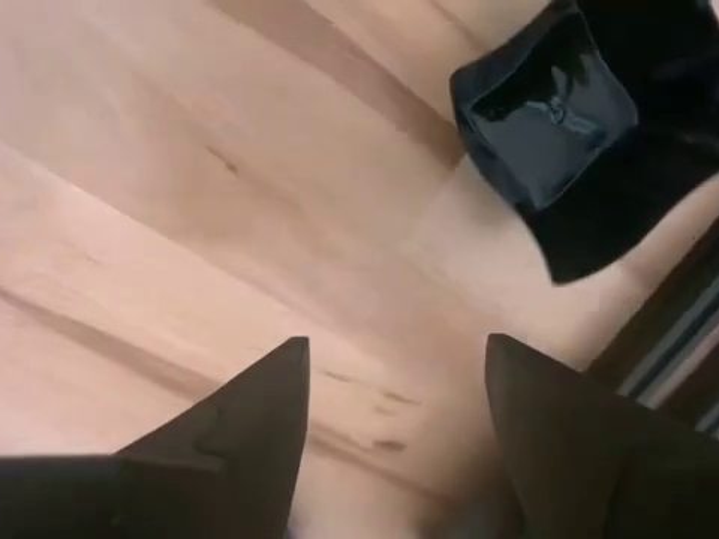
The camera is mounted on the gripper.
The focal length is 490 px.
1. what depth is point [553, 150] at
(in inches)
About 7.1 inches
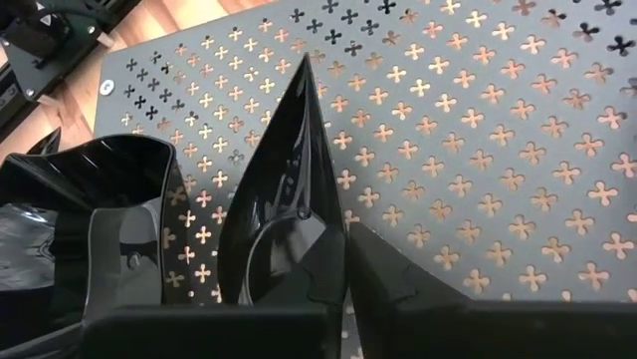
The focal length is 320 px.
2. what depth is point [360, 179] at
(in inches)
About 4.8 inches
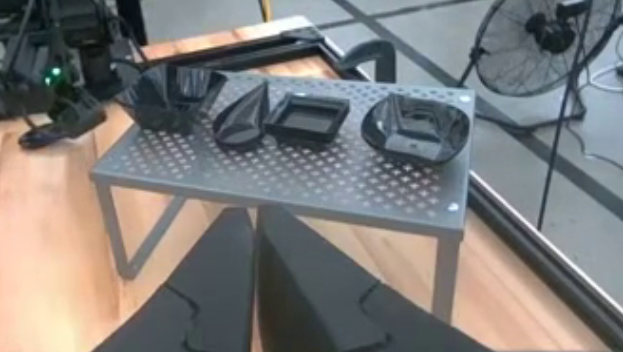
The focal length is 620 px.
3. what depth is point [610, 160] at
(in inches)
About 87.9 inches
